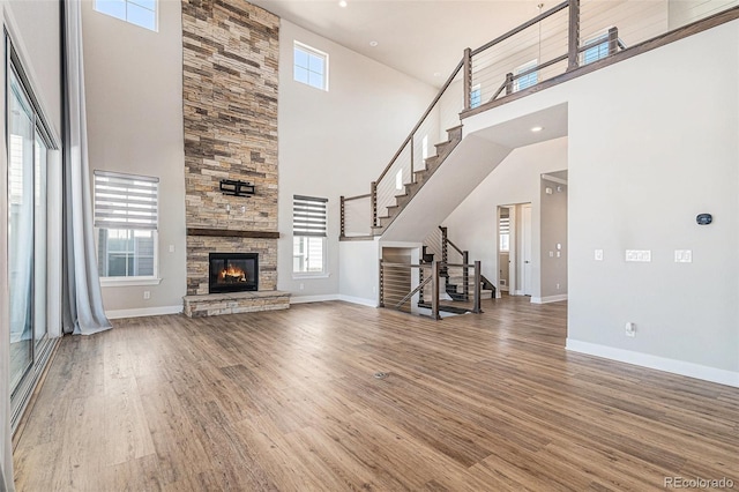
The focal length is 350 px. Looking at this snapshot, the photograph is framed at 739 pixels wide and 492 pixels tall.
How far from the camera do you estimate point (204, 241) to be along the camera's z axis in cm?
679

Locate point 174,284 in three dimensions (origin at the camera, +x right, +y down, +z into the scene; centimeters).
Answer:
(-356, 71, 648)

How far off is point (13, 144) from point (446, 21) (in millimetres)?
8014

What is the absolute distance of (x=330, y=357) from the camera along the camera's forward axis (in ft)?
12.9

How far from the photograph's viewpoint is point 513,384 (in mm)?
3176

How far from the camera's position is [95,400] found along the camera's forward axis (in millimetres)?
2805

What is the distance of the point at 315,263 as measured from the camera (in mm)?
8359

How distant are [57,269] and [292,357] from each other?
11.2 feet

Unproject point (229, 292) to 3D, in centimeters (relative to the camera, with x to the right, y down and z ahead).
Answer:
(-281, 94, 707)

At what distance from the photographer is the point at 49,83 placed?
3795 millimetres

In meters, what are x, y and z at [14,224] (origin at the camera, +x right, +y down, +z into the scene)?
(-2.77, -0.17, 2.76)

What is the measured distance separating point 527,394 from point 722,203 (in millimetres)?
2522

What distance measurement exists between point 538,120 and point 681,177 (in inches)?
78.0

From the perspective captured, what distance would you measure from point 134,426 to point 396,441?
1755 mm

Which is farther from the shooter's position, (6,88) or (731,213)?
(731,213)

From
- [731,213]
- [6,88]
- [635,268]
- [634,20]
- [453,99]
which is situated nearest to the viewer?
[6,88]

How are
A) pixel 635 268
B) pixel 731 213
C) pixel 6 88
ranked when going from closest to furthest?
pixel 6 88 < pixel 731 213 < pixel 635 268

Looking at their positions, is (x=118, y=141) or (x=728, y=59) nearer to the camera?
(x=728, y=59)

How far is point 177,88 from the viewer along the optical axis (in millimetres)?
6547

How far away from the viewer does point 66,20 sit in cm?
470

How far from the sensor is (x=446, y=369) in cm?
360

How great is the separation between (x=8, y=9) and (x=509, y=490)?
375 centimetres

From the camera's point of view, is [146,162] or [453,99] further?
[453,99]
